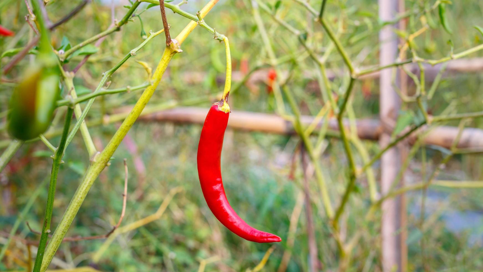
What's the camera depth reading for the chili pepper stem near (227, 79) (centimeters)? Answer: 26.1 centimetres
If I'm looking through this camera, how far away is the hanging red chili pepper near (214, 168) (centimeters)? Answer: 28.7 centimetres
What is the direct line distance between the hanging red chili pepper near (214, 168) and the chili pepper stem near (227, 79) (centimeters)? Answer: 6.0 centimetres
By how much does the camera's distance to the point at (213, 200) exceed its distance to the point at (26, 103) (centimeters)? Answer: 12.9 centimetres
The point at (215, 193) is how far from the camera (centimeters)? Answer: 29.2 centimetres
